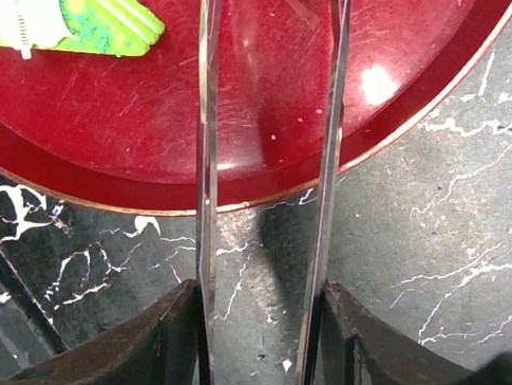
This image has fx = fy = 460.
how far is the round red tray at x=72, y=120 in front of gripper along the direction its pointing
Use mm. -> Still 91 mm.
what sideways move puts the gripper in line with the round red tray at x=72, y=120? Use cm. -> Probably 8.6 cm to the left.
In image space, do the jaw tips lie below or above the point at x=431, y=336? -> The jaw tips appear above the point at x=431, y=336 in the image.
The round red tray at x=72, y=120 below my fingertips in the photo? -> No.
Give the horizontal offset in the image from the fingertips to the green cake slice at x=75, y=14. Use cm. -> Around 6.6 cm to the left.
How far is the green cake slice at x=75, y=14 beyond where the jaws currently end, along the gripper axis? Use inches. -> Still 3.3 in.
